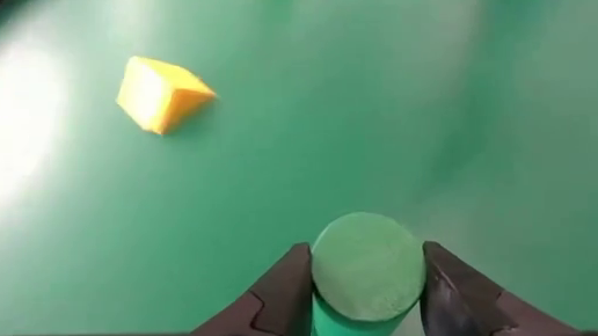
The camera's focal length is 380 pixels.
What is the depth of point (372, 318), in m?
0.090
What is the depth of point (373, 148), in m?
0.194
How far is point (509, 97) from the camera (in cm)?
20.8
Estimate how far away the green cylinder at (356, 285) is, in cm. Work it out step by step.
Physical span ~ 2.7 cm
Edges: (316, 286), (423, 284)
Span in pixels = sqrt((423 - 316)**2 + (286 - 284)**2) = 107 px
Distance = focal length * physical span / span in pixels = 380 * 2.7 / 107 = 9.6 cm
